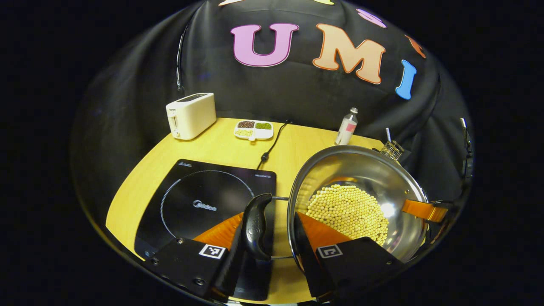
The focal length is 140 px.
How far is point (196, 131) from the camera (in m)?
0.466
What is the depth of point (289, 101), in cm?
57.3
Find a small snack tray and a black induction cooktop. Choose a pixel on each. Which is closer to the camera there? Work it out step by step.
Small snack tray: pixel (250, 128), depth ≈ 49.7 cm
Black induction cooktop: pixel (205, 192), depth ≈ 23.1 cm
Compare the depths: 23.1 < 49.7
Closer to the camera: black induction cooktop
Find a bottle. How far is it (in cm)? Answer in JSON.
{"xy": [348, 126], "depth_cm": 43.1}
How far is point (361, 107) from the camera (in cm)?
49.8
